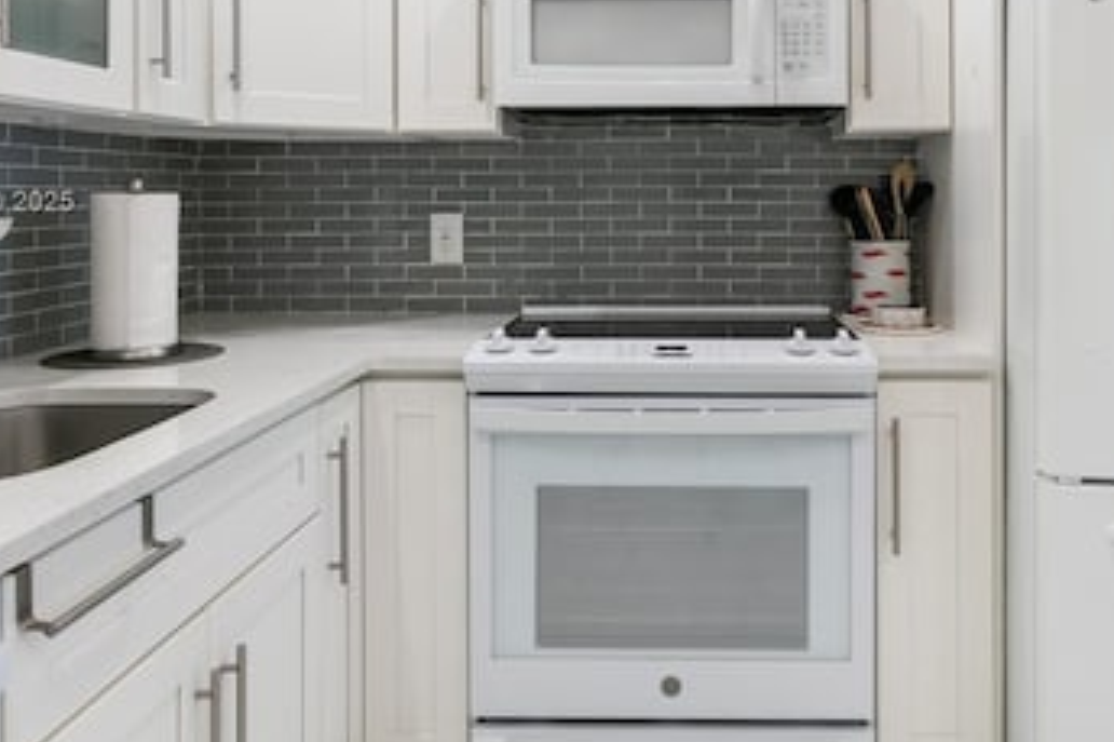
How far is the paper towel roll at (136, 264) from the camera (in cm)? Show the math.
Endpoints: (135, 189), (135, 358)
Physical span ≈ 30.4 cm
Span in pixels = 358 - 189 = 169 px
Focal length ≈ 1120 px
Depth = focal length × physical span / span in pixels = 1120 × 30.4 / 169 = 201.5 cm
